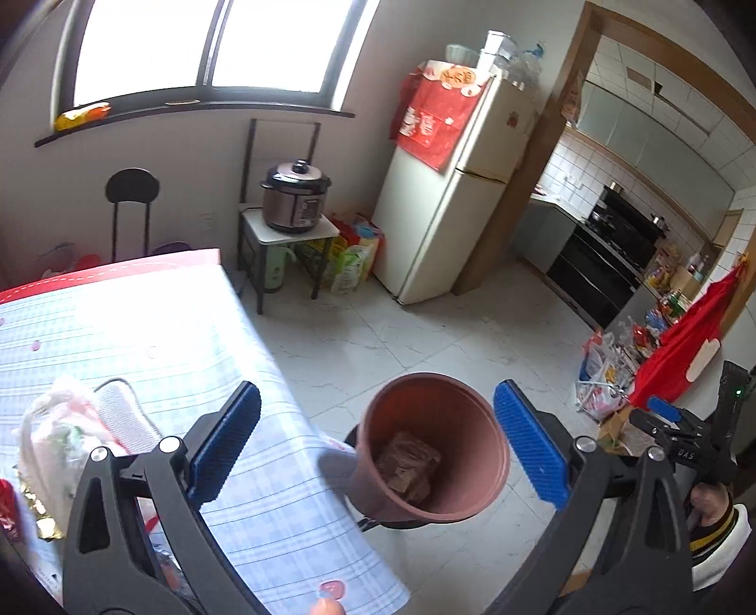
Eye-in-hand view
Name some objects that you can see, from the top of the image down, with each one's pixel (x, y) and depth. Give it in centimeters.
1. red cloth: [443, 100], 112.7 cm
2. electric pressure cooker: [293, 199], 105.6 cm
3. white refrigerator: [431, 221], 139.2 cm
4. white plastic bag: [347, 276], 158.4 cm
5. white plastic bag: [595, 394], 146.1 cm
6. brown plastic bucket: [441, 410], 51.2 cm

